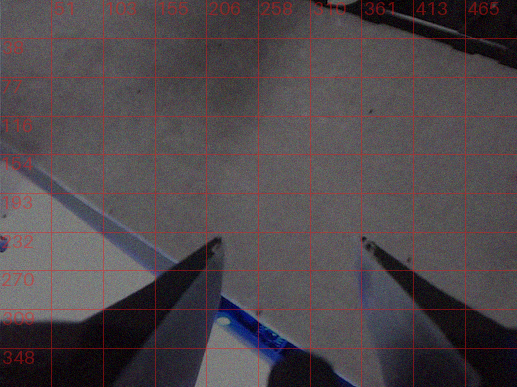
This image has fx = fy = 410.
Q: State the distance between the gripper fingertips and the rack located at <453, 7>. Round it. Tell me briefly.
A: 0.43 metres, roughly.
